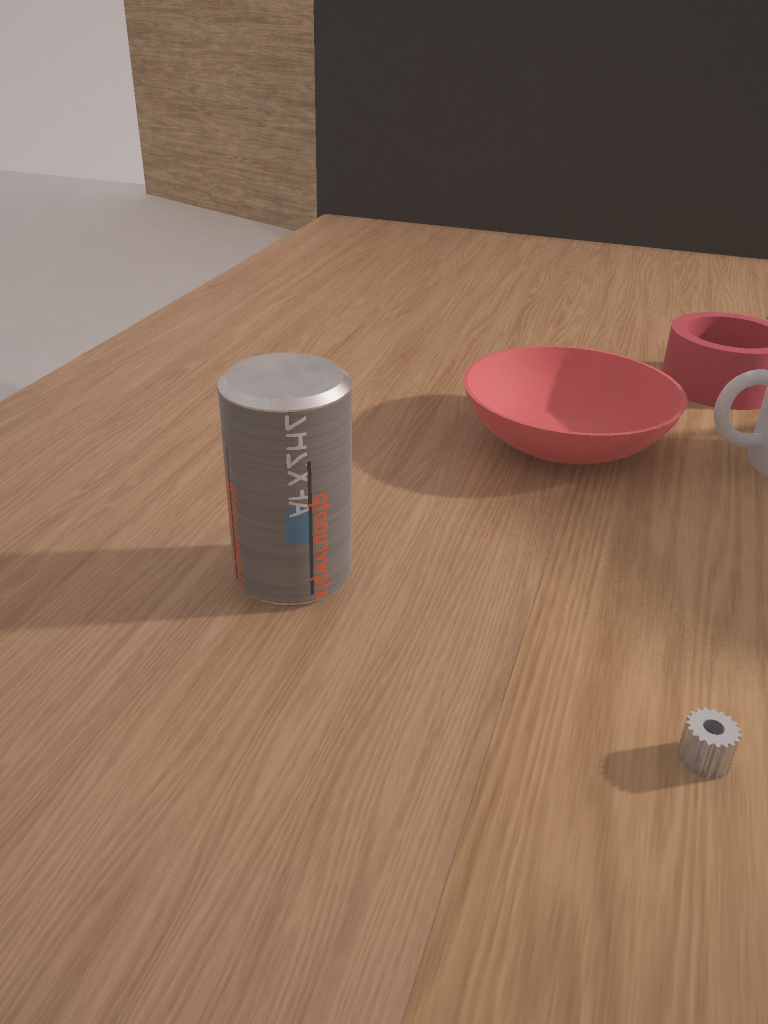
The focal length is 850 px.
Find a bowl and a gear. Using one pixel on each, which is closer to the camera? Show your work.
Bowl: pixel (573, 402), depth ~ 66.8 cm
Gear: pixel (708, 743), depth ~ 35.5 cm
Depths: 35.5 < 66.8
Closer to the camera: gear
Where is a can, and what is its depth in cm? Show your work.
Pixel: (288, 475)
Edge pixels: (285, 353), (285, 605)
Size in the image = 605 - 353 = 252 px
True size ~ 13.2 cm
Depth = focal length * true size / size in the image = 850 * 13.2 / 252 = 44.5 cm
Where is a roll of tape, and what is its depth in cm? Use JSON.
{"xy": [717, 361], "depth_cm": 67.2}
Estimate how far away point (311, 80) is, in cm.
404.4
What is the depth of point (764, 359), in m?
0.665
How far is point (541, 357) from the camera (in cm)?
67.4
